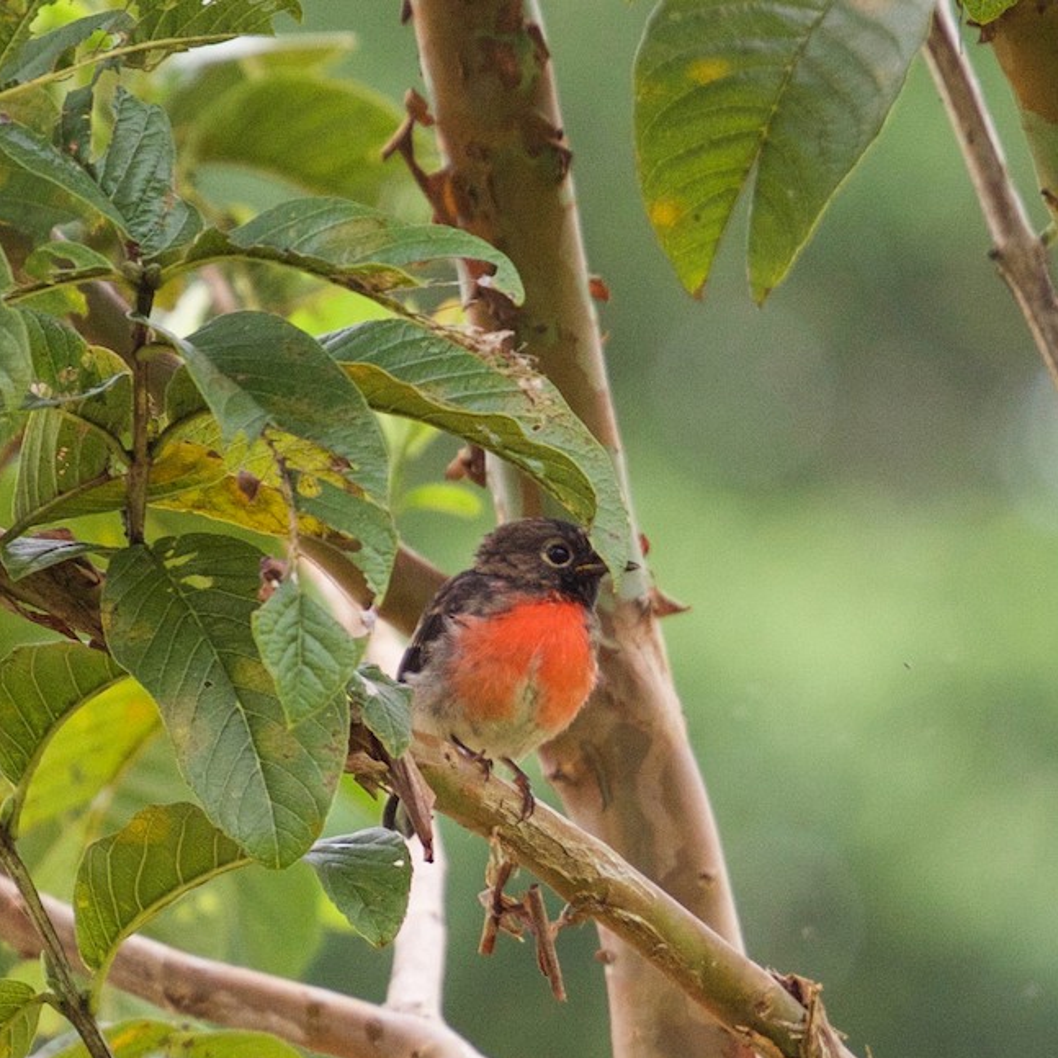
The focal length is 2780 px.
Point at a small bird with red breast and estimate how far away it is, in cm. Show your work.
Pixel: (507, 646)
Endpoints: (390, 823), (563, 520)
Size in pixels = sqrt((563 - 390)^2 + (823 - 520)^2) = 349 px
Real size: about 11.7 cm
Distance from the camera = focal length * real size / size in pixels = 2780 * 11.7 / 349 = 93.2 cm
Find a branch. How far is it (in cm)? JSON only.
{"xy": [231, 990], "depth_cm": 82.0}
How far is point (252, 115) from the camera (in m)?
0.94
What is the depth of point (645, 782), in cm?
78.3
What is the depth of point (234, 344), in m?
0.52
